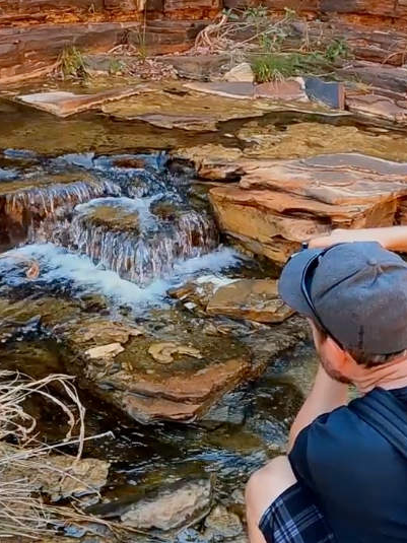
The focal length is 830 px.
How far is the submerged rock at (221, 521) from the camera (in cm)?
249.0
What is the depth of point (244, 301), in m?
3.777
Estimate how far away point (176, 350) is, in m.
3.438
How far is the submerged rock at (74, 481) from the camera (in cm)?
260.7
